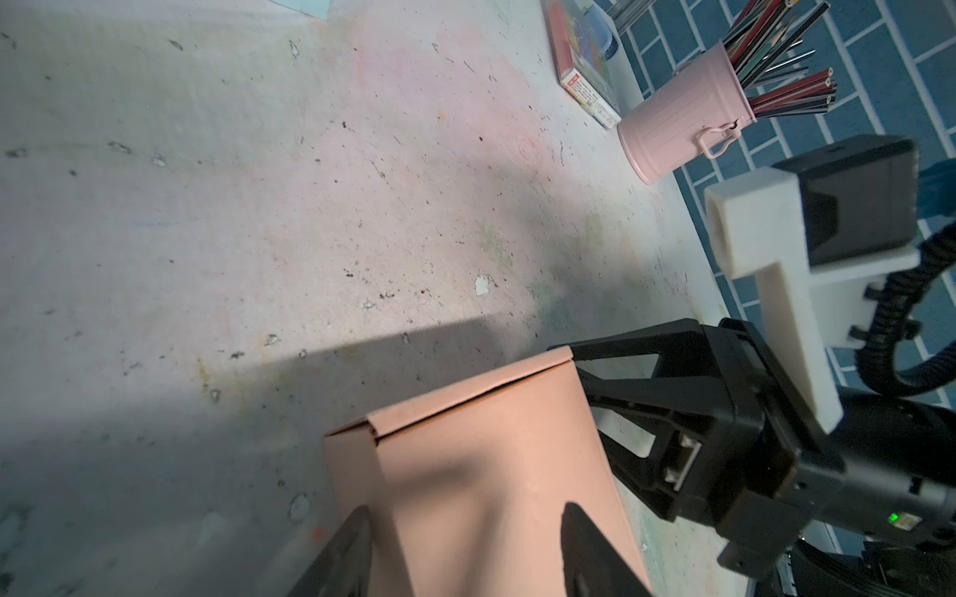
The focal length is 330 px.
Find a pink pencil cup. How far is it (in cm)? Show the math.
Pixel: (695, 115)
Edges: (663, 85), (712, 158)
Size in the image = sqrt((712 - 663)^2 + (158 - 85)^2) = 88 px
Physical size: about 10.0 cm
Distance from the camera = focal length * physical size / size in the image = 330 * 10.0 / 88 = 37.5 cm
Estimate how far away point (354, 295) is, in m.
0.142
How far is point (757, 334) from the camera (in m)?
0.172
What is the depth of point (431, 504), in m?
0.093
